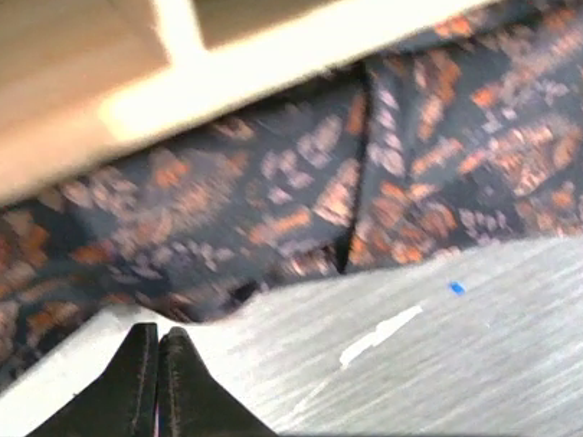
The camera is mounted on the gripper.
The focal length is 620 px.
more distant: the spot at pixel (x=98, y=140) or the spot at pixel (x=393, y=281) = spot at pixel (x=393, y=281)
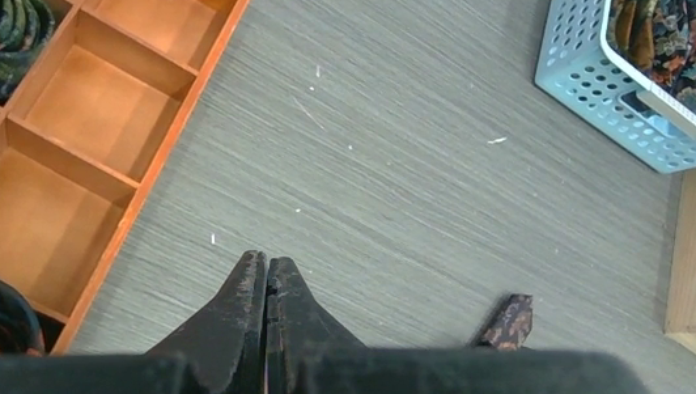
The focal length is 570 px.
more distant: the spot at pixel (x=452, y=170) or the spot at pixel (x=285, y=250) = spot at pixel (x=452, y=170)
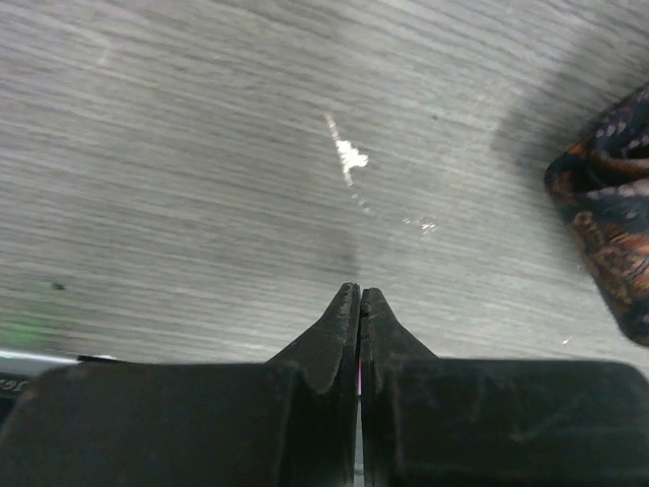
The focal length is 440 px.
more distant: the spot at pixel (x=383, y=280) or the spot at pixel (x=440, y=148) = spot at pixel (x=383, y=280)
